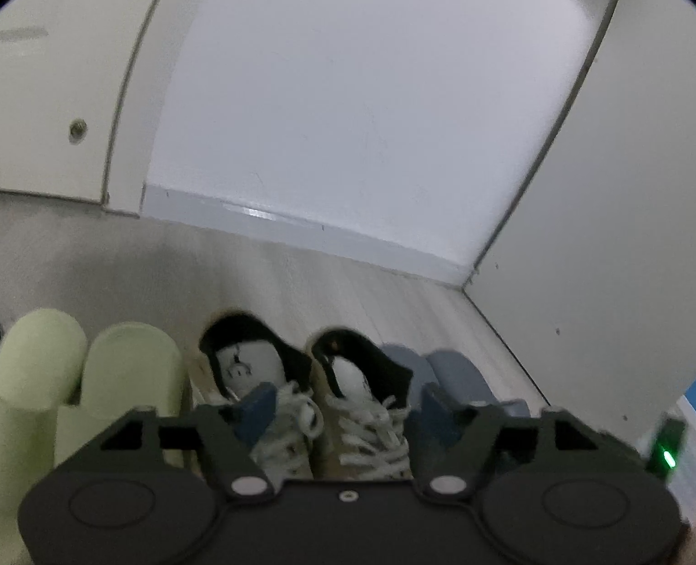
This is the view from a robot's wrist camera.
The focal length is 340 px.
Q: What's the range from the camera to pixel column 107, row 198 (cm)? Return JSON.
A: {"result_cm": 44.0}
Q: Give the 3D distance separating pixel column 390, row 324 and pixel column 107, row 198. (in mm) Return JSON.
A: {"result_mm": 512}
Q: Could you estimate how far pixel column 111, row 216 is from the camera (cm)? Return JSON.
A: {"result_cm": 44.8}
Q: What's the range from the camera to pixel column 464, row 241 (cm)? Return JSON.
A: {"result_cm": 73.3}
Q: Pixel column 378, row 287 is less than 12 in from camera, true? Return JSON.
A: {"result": false}
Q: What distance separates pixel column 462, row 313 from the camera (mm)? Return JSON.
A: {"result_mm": 681}
